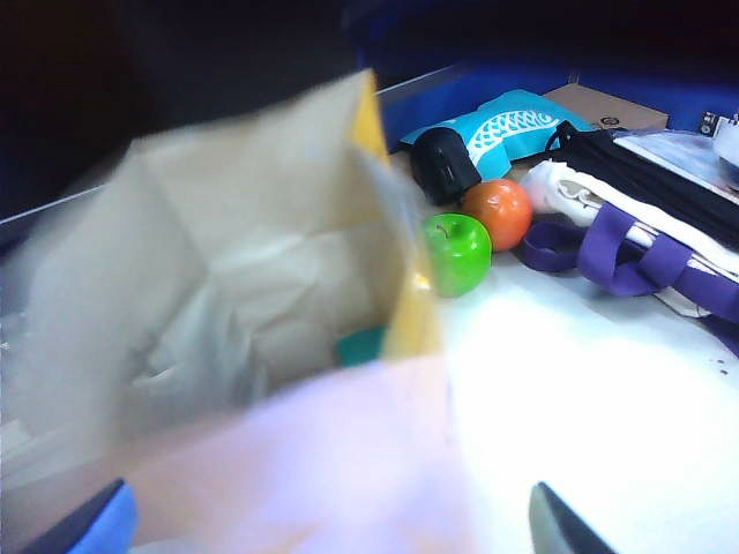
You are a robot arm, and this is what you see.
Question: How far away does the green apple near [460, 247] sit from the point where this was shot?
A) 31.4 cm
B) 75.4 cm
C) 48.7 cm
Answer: C

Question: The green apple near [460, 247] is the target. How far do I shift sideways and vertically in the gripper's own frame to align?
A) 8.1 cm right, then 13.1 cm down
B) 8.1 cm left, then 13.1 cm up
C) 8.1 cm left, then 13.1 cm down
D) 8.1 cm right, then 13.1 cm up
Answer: A

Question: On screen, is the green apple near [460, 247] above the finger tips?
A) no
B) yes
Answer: B

